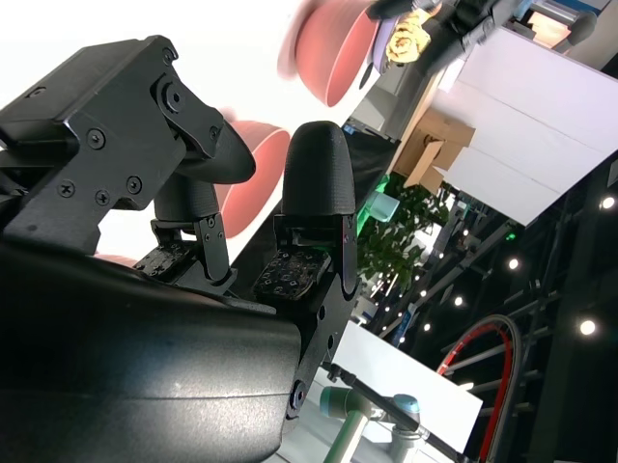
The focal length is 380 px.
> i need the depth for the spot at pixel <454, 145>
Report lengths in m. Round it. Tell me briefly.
Somewhere near 2.2 m.
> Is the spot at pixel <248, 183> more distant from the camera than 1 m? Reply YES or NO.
NO.
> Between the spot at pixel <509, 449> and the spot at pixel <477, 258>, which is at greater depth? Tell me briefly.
It would be the spot at pixel <477, 258>.
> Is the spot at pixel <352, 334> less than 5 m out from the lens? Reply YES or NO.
YES.
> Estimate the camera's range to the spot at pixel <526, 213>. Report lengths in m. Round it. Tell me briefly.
It's about 2.7 m away.
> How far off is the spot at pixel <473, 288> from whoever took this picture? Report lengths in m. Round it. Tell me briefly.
I'd estimate 5.4 m.
